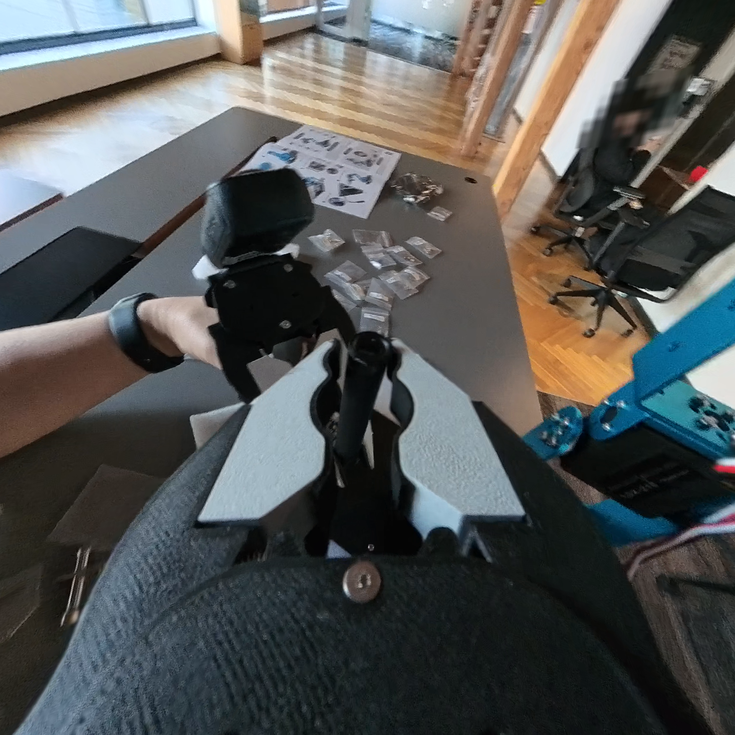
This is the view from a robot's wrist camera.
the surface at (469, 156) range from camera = 4.25m
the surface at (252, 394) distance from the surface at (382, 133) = 4.94m
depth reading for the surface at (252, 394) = 0.19m
